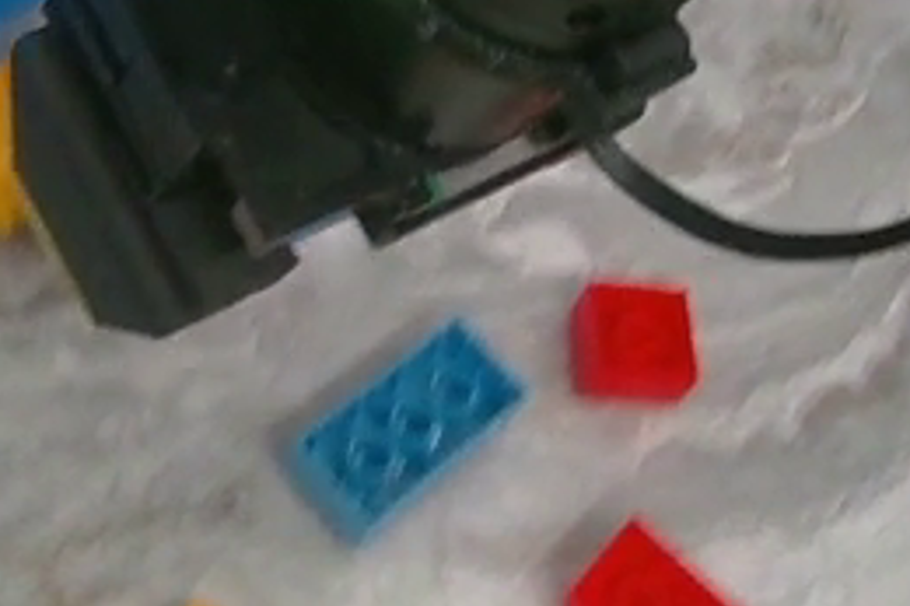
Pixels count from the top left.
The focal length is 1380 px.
If every pixel's y is replaced by the image height minus y, which side of the small red brick at (628, 338) does the loose blue brick at (407, 425) land on, right or left? Answer: left
If the small red brick at (628, 338) is struck on the side facing away from the loose blue brick at (407, 425), which way does it get knocked from the camera's view, right or left? Answer: left
